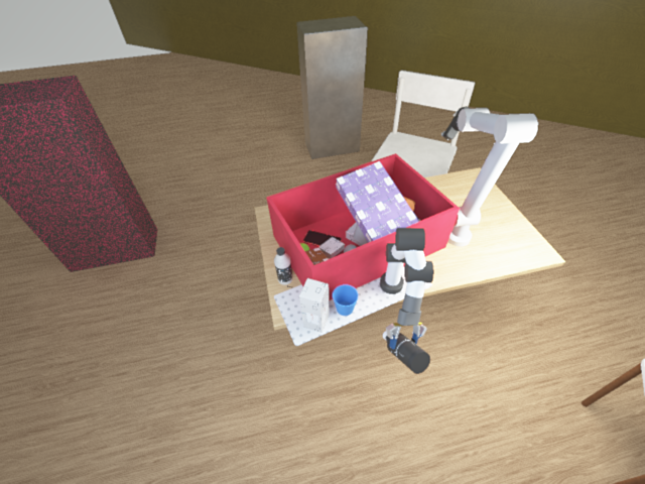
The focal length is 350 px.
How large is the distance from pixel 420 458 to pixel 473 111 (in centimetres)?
139.6

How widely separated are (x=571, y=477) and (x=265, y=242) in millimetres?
1567

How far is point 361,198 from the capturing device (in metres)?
1.309

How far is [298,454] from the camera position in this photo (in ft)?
4.928

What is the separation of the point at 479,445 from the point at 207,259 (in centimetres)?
175.4

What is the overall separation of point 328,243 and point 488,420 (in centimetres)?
107.5

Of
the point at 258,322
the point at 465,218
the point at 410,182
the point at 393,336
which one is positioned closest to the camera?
the point at 393,336

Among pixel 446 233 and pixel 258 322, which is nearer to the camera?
pixel 446 233

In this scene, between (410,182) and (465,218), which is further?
(410,182)

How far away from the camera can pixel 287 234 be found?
1246 mm

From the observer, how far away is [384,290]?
130.1cm

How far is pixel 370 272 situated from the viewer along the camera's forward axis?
4.248 feet

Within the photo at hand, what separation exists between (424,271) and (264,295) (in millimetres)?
1242

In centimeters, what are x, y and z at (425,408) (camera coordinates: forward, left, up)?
(161.1, -47.1, -76.1)

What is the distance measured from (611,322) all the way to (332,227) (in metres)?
1.608

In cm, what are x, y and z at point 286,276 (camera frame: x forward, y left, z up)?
(131.3, 13.3, -12.9)

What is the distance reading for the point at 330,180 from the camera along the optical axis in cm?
143.6

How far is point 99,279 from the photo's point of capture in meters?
2.157

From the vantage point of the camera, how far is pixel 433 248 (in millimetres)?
1403

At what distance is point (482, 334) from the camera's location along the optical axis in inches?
72.83

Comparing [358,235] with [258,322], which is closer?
[358,235]

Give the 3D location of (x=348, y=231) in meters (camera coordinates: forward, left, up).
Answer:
(1.468, -0.107, 0.044)

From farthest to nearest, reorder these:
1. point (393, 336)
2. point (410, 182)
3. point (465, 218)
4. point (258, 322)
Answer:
1. point (258, 322)
2. point (410, 182)
3. point (465, 218)
4. point (393, 336)
